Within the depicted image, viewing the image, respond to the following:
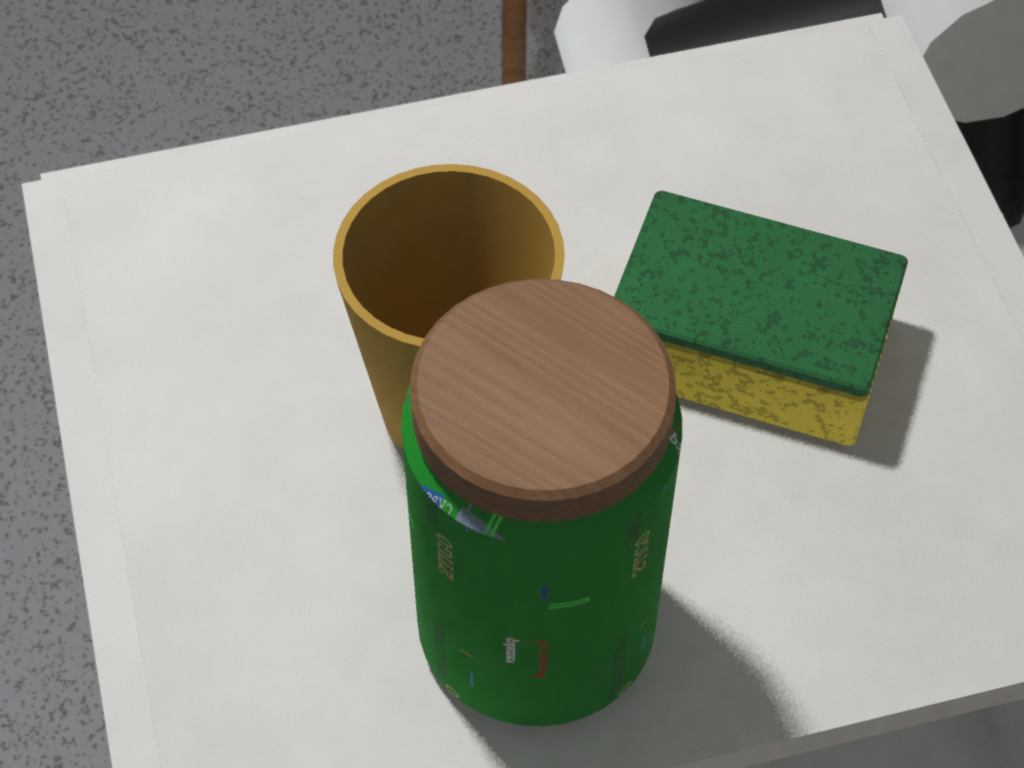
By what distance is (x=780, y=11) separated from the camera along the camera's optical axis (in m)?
1.078

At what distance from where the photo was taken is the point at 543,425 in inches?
20.30

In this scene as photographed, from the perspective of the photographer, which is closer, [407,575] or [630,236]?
[407,575]

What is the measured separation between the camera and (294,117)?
2.471 meters

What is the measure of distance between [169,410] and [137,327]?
0.038 metres

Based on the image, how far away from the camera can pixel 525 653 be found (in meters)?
0.573

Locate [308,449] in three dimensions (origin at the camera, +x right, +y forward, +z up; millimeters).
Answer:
(-70, 678, -23)

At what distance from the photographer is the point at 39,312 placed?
2.304m

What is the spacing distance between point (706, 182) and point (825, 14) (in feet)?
1.133

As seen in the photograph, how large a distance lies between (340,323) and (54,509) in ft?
4.997

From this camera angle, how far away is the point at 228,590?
64.8cm

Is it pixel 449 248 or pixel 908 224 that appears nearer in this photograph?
pixel 449 248

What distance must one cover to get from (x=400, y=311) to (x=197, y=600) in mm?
119

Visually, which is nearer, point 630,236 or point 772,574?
point 772,574

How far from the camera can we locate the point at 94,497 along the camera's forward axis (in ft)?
2.188

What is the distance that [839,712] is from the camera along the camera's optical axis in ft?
2.050

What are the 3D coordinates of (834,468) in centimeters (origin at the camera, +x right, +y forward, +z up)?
(11.0, 67.5, -2.9)
